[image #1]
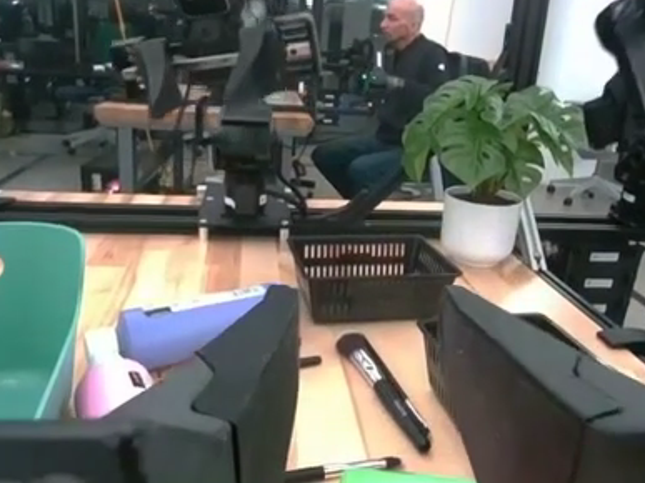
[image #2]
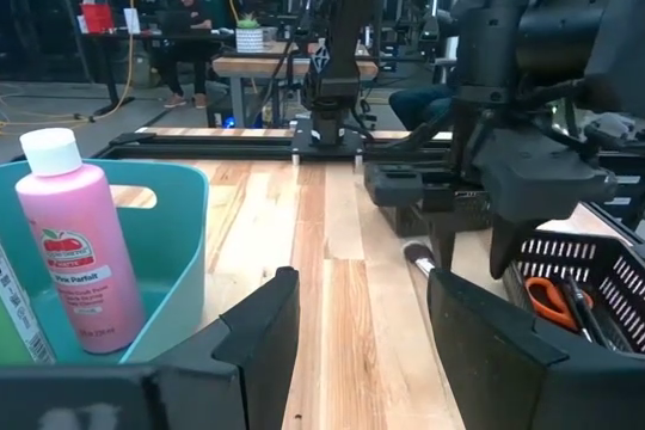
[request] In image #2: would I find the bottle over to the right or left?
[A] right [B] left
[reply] B
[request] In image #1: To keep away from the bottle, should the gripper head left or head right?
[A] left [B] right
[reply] B
